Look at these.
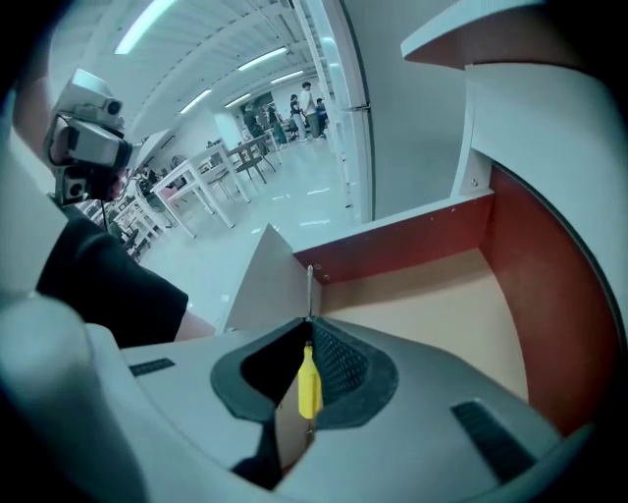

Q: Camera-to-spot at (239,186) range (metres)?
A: 1.66 m
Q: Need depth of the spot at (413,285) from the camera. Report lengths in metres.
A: 0.18 m
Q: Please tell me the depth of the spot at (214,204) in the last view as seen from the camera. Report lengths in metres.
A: 1.25 m
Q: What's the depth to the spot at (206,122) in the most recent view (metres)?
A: 3.08 m
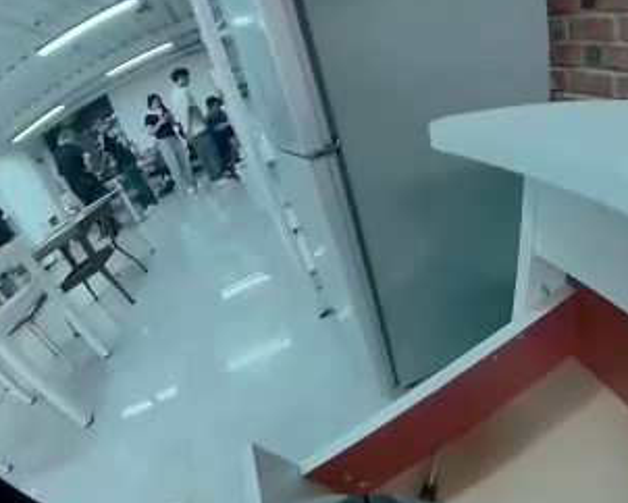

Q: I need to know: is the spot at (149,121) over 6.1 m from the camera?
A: No
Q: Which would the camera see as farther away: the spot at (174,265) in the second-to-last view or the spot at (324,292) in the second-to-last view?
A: The spot at (174,265) in the second-to-last view
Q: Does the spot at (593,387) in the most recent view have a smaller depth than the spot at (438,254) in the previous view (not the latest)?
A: No
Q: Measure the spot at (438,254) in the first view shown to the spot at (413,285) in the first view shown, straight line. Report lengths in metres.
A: 0.06 m
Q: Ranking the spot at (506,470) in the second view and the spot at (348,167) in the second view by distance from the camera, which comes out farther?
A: The spot at (348,167) in the second view
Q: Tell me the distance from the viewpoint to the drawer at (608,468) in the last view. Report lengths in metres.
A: 0.14 m
